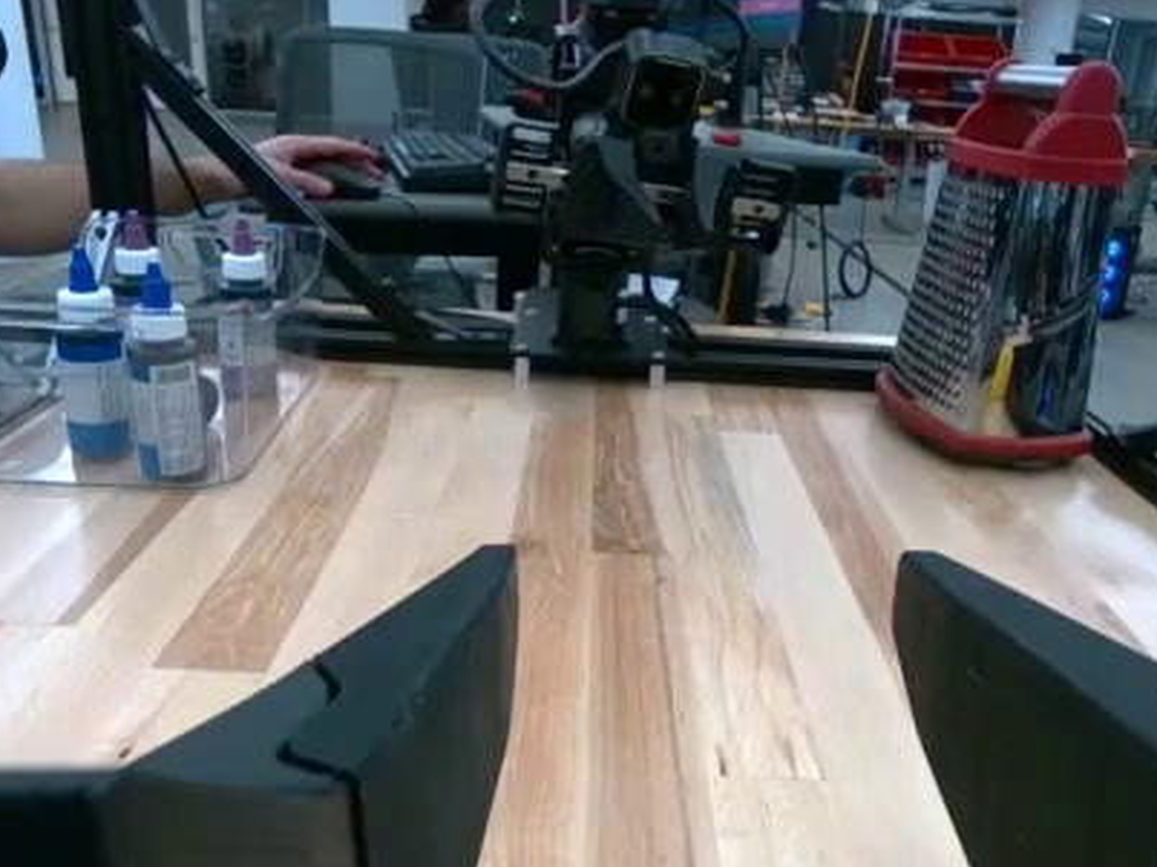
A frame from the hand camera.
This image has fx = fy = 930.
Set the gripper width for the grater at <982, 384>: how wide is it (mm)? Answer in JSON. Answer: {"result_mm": 117}
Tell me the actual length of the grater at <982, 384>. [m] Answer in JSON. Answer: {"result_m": 0.260}
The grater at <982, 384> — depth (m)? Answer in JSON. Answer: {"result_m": 0.626}
